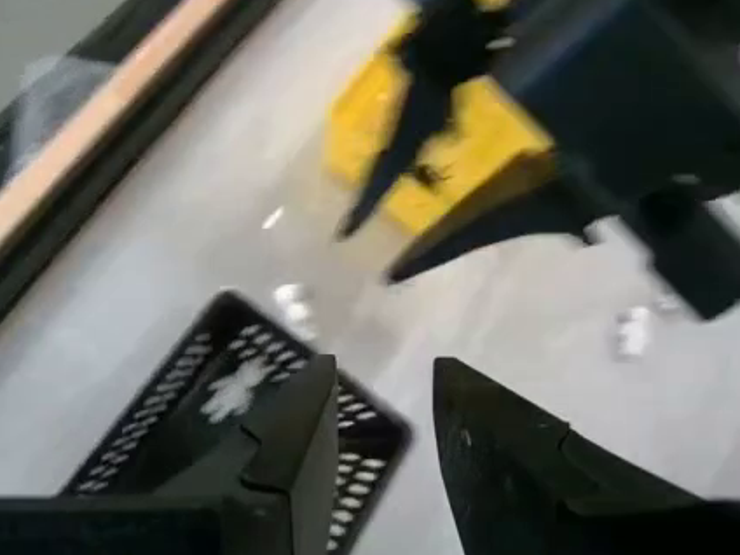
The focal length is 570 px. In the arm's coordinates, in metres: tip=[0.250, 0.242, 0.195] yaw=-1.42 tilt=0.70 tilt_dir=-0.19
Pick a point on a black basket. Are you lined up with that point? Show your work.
Black basket: pixel (232, 341)
Where the gripper would land if lowered vertically: (256, 429)
Gap right in the picture ≈ -0.016 m
Gap up in the picture ≈ 0.040 m
Picture right, in the arm's axes = (cos(yaw), sin(yaw)) = (cos(-1.42), sin(-1.42)) = (0.150, -0.989)
Picture up, in the arm's axes = (-sin(yaw), cos(yaw)) = (0.989, 0.150)
Move = gap right × picture right + gap up × picture up = -0.016 × (0.150, -0.989) + 0.040 × (0.989, 0.150) = (0.037, 0.022) m
New position = tip + move = (0.250, 0.242) + (0.037, 0.022) = (0.287, 0.264) m
Length of the move = √(0.037² + 0.022²) = 0.043 m
Lined up (within 0.02 m)? 0.043 ≥ 0.02, so no
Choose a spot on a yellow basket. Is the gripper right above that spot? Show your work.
Yellow basket: pixel (496, 131)
Where the gripper would land if lowered vertically: (256, 429)
Gap right in the picture ≈ 0.155 m
Gap up in the picture ≈ 0.198 m
Picture right, in the arm's axes = (cos(yaw), sin(yaw)) = (cos(-1.42), sin(-1.42)) = (0.150, -0.989)
Picture up, in the arm's axes = (-sin(yaw), cos(yaw)) = (0.989, 0.150)
Move = gap right × picture right + gap up × picture up = 0.155 × (0.150, -0.989) + 0.198 × (0.989, 0.150) = (0.219, -0.124) m
New position = tip + move = (0.250, 0.242) + (0.219, -0.124) = (0.469, 0.118) m
Length of the move = √(0.219² + (-0.124)²) = 0.252 m
Lined up (within 0.02 m)? 0.252 ≥ 0.02, so no
